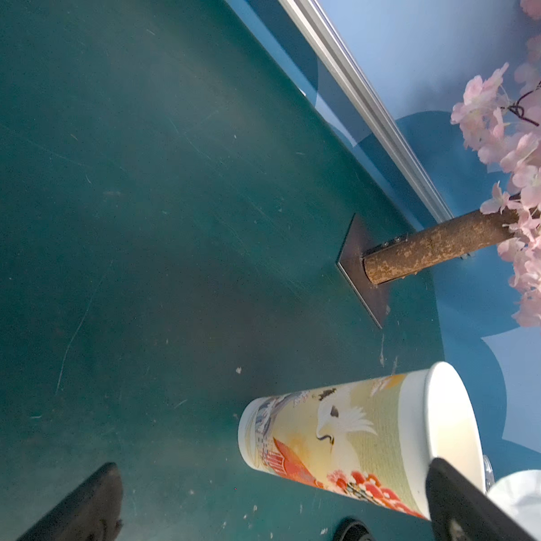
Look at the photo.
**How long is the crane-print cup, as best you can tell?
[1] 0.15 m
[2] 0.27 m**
1

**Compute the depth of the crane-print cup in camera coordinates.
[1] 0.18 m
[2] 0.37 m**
1

